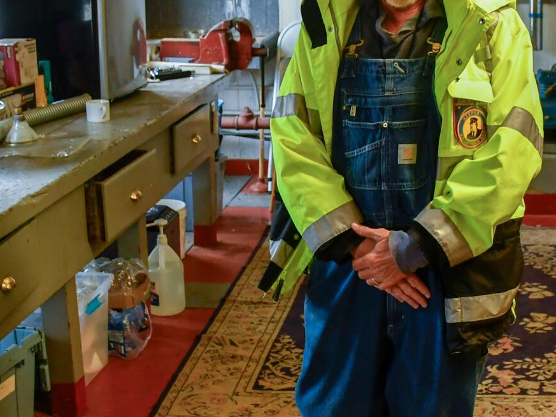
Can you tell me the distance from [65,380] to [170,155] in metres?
1.11

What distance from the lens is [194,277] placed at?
16.4 feet

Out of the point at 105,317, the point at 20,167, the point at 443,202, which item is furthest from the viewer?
the point at 105,317

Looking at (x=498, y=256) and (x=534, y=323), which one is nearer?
(x=498, y=256)

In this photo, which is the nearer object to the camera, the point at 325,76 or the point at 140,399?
the point at 325,76

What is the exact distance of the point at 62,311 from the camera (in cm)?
361

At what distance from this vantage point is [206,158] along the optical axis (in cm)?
507

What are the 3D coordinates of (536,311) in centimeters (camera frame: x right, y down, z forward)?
(102, 41, 447)

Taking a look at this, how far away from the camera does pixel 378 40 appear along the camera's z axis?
98.5 inches

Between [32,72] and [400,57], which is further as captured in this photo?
[32,72]

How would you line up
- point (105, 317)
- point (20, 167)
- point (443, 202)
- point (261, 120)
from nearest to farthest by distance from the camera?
point (443, 202), point (20, 167), point (105, 317), point (261, 120)

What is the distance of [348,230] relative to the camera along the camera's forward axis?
2.43 meters

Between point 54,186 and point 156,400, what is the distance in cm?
92

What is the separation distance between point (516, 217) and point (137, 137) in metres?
1.86

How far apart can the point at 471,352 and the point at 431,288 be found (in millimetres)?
168

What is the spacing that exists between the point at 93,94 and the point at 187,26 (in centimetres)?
228

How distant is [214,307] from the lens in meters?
4.64

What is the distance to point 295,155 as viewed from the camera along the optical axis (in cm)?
248

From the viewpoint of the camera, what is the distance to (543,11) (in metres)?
6.30

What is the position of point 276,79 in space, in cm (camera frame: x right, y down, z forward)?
(-1, -59, 532)

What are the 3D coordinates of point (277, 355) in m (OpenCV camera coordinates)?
(0.00, 0.53, 4.13)

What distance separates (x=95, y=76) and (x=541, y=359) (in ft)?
6.42

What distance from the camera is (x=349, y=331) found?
2535 mm
